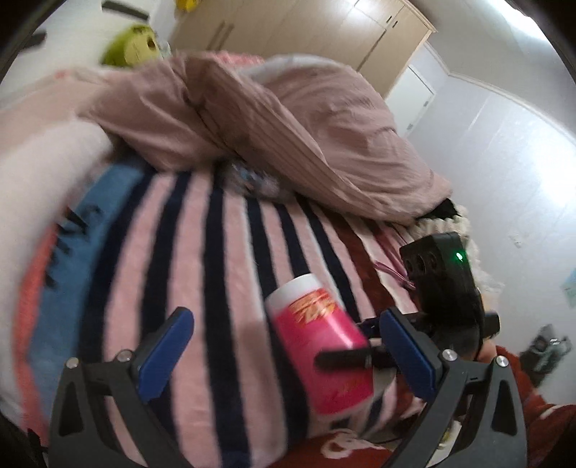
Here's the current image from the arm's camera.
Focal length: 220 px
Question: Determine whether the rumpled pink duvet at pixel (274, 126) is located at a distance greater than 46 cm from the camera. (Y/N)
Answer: N

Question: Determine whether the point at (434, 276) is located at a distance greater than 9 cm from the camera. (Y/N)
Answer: Y

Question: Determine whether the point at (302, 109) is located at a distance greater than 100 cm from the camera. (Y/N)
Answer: N

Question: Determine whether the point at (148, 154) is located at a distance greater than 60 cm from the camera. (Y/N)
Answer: N

